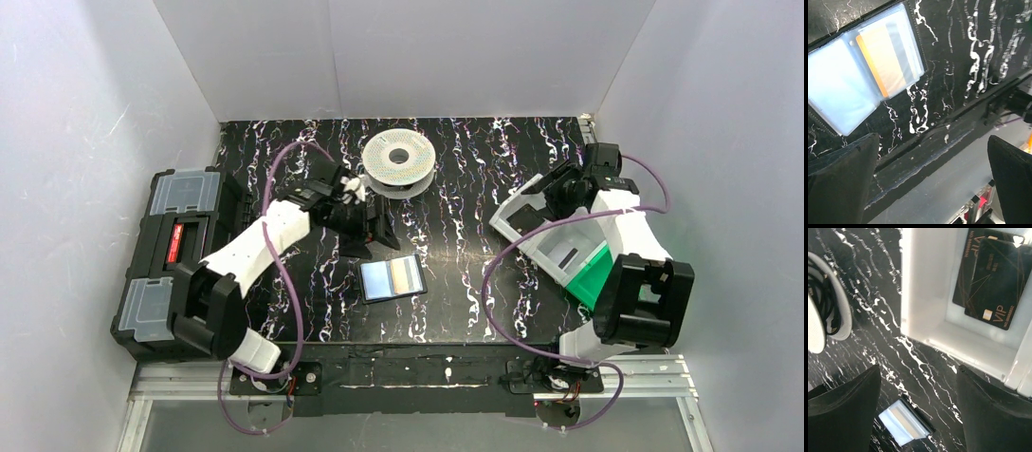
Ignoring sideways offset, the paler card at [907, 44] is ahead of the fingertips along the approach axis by 135 mm.
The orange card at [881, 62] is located 126 mm from the end effector's fingertips.
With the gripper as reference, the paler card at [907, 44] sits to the left.
